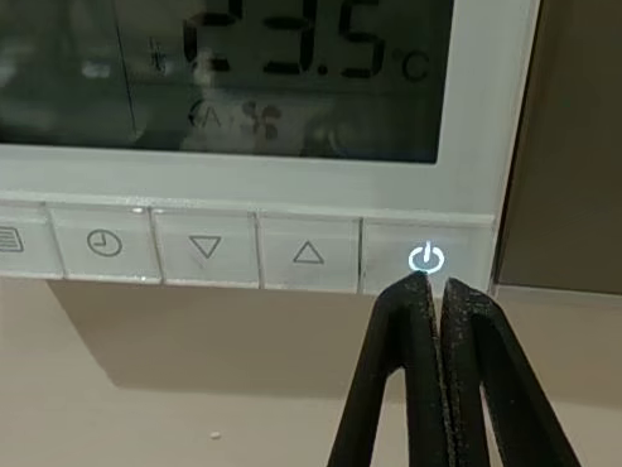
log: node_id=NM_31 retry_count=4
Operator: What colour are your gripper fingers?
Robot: My gripper fingers are black.
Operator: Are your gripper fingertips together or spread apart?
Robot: Close together
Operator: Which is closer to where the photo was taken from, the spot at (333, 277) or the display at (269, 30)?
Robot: The display at (269, 30)
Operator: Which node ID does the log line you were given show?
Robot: The log line shows node ID NM_31.
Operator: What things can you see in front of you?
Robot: I can see a wall-mounted control panel with a screen and a row of buttons, a pale wall, a brown panel to the right, and my black gripper fingers.
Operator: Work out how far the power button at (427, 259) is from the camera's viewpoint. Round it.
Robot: ~5 in
